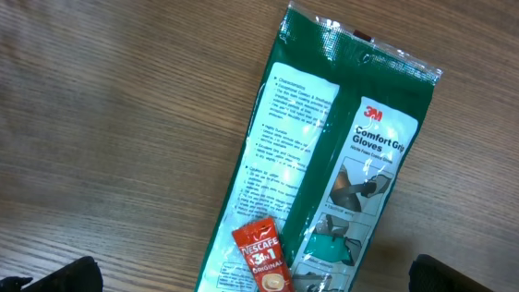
<question>Along the gripper's forward direction, how far do the fingertips have left to the package at (345,91)?
A) 16 cm B) 8 cm C) 4 cm D) 2 cm</question>
<answer>A) 16 cm</answer>
